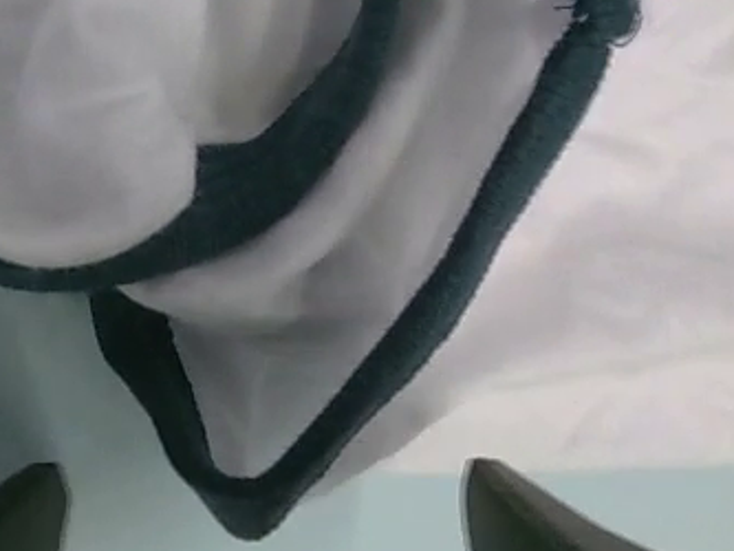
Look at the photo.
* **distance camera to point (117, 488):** 0.147 meters
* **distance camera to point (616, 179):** 0.186 meters
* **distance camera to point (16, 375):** 0.136 meters
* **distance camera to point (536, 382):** 0.191 meters
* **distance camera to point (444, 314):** 0.133 meters
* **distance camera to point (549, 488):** 0.203 meters
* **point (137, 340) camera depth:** 0.139 meters
